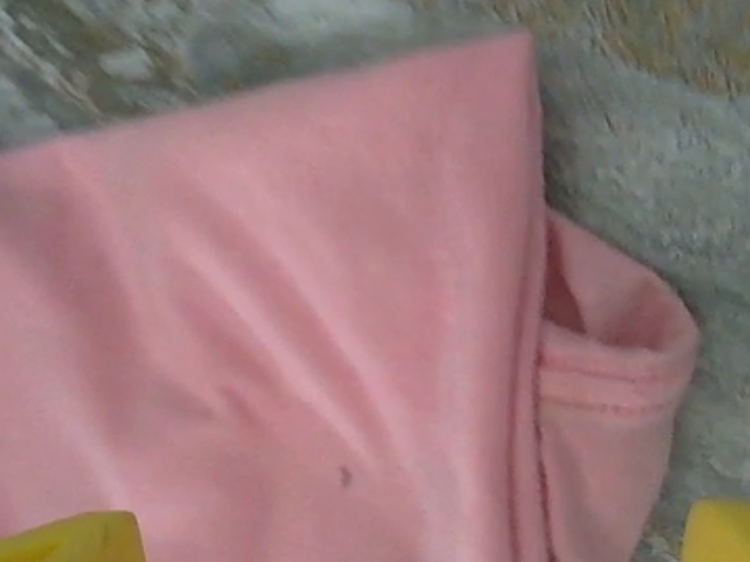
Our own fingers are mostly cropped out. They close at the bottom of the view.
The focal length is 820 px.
Is the pink cloth seen at (288, 321) still farther away than 40 millimeters along the line the tool tip is pointing?
(A) No (B) Yes
B
am I lined up on the pink cloth seen at (288, 321) to within 50 millimeters
(A) No (B) Yes
B
